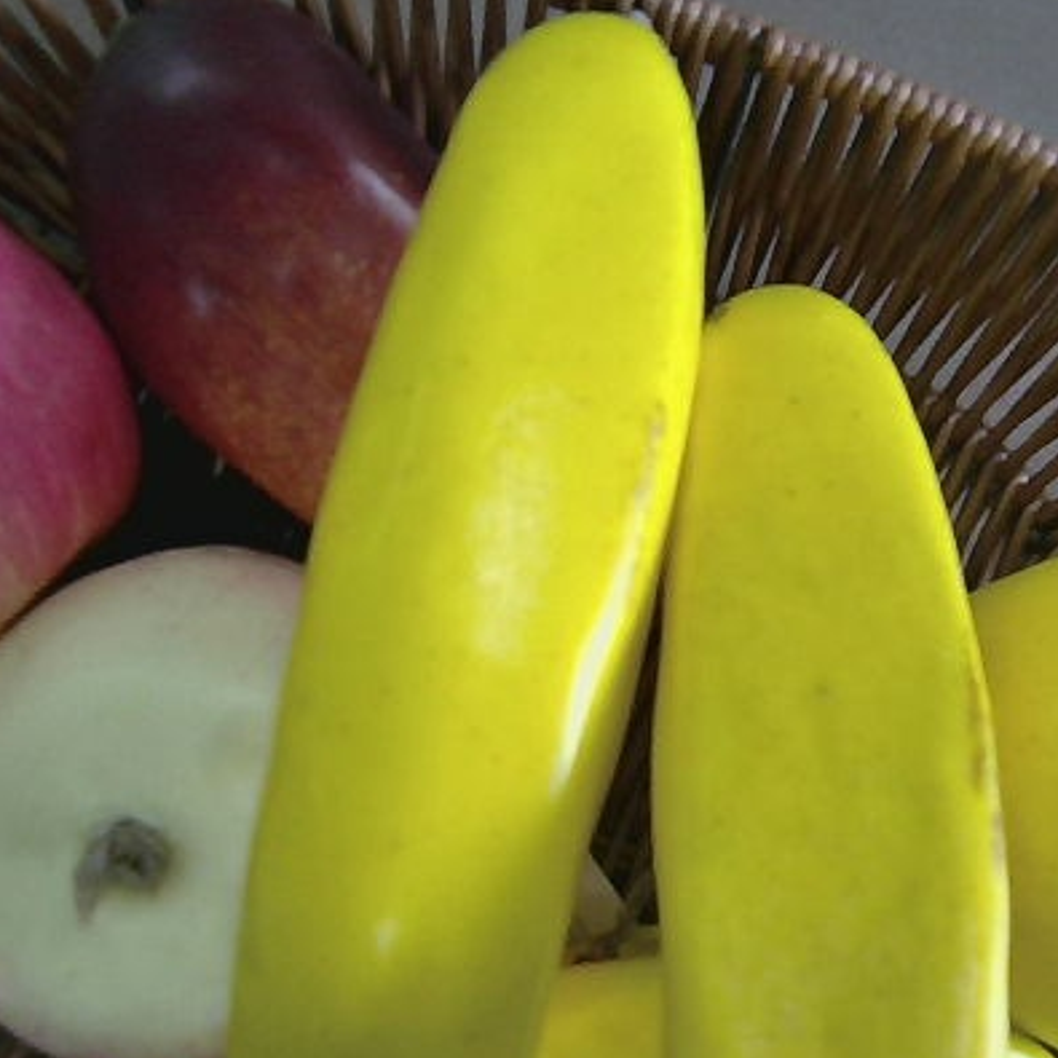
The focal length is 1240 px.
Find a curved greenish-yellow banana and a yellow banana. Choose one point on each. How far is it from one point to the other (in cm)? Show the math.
Curved greenish-yellow banana: pixel (491, 526), depth ≈ 10.6 cm
Yellow banana: pixel (828, 866), depth ≈ 9.8 cm
Difference in the image plane ≈ 3.9 cm
Depth difference = 10.6 - 9.8 = 0.8 cm
Straight-line distance = sqrt(difference in the image plane^2 + depth difference^2) = sqrt(3.9^2 + 0.8^2) = 4.0 cm
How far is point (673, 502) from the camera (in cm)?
11.9
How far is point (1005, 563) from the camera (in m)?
0.238
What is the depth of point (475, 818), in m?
0.101
